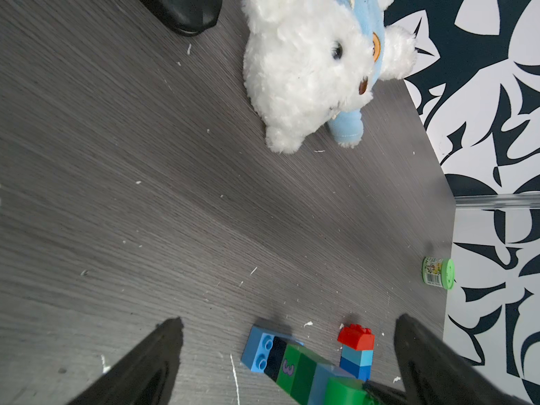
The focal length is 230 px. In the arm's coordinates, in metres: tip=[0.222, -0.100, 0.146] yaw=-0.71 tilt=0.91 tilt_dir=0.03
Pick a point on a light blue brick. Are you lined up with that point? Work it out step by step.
Light blue brick: pixel (260, 339)
Spot straight below the gripper: (175, 277)
Offset right in the image ≈ 0.075 m
Offset up in the image ≈ -0.063 m
Image right, in the arm's axes = (cos(yaw), sin(yaw)) = (cos(-0.71), sin(-0.71)) = (0.758, -0.652)
Image up, in the arm's axes = (-sin(yaw), cos(yaw)) = (0.652, 0.758)
Move = offset right × image right + offset up × image up = 0.075 × (0.758, -0.652) + (-0.063) × (0.652, 0.758) = (0.016, -0.097) m
New position = tip + move = (0.222, -0.100) + (0.016, -0.097) = (0.238, -0.197) m
Distance to move = √(0.016² + (-0.097)²) = 0.098 m
Lined up (within 0.02 m)? 0.098 ≥ 0.02, so no
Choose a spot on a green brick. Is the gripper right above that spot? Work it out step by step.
Green brick: pixel (348, 401)
Spot straight below the gripper: (175, 277)
Offset right in the image ≈ 0.082 m
Offset up in the image ≈ -0.074 m
Image right, in the arm's axes = (cos(yaw), sin(yaw)) = (cos(-0.71), sin(-0.71)) = (0.758, -0.652)
Image up, in the arm's axes = (-sin(yaw), cos(yaw)) = (0.652, 0.758)
Move = offset right × image right + offset up × image up = 0.082 × (0.758, -0.652) + (-0.074) × (0.652, 0.758) = (0.014, -0.110) m
New position = tip + move = (0.222, -0.100) + (0.014, -0.110) = (0.236, -0.210) m
Distance to move = √(0.014² + (-0.110)²) = 0.111 m
Lined up (within 0.02 m)? 0.111 ≥ 0.02, so no
